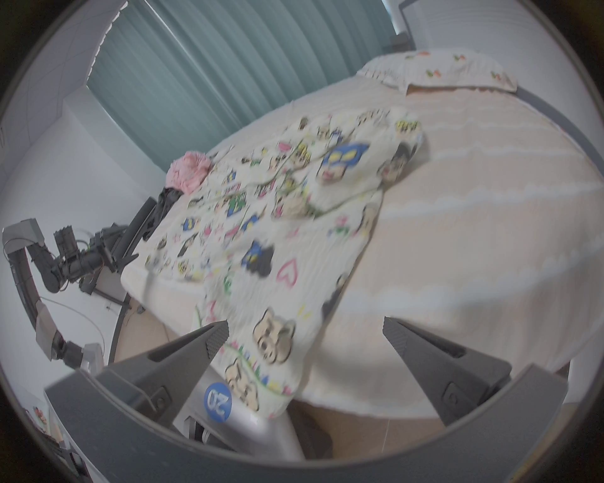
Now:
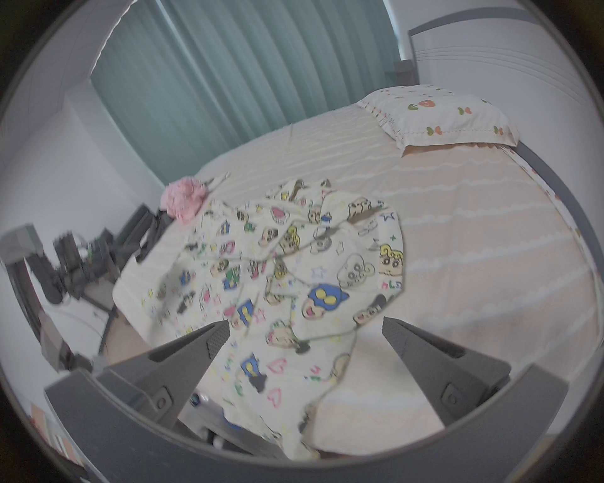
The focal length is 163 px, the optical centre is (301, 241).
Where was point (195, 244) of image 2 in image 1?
[201, 198]
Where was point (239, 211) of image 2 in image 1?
[244, 158]
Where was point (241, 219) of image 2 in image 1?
[246, 162]
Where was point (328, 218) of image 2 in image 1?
[339, 132]
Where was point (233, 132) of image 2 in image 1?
[234, 117]
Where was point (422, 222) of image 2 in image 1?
[433, 126]
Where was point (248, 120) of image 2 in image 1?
[249, 104]
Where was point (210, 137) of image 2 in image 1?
[213, 125]
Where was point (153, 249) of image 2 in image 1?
[160, 225]
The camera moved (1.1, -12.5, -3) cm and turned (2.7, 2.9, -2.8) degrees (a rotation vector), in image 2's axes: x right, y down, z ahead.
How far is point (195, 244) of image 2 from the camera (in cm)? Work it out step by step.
Match in image 1: (201, 198)
Lens distortion: too large to triangulate
Depth by eye ≈ 42.8 cm
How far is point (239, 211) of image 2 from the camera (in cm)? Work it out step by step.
Match in image 1: (244, 158)
Lens distortion: too large to triangulate
Depth by eye ≈ 40.3 cm
